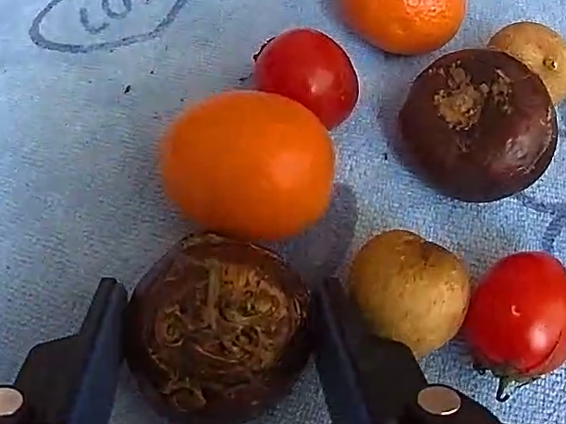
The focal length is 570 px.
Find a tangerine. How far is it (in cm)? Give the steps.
Position in the image: (244, 158)
Edge pixels: (159, 165), (334, 165)
Size in the image = 334 − 159 = 175 px
Physical size ≈ 4.1 cm
Distance from the camera = focal length × physical size / size in the image = 570 × 4.1 / 175 = 13.4 cm
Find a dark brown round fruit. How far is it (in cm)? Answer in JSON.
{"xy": [475, 120], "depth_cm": 12.8}
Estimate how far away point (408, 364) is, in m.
0.09
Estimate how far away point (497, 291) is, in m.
0.10
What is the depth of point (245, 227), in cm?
12.8
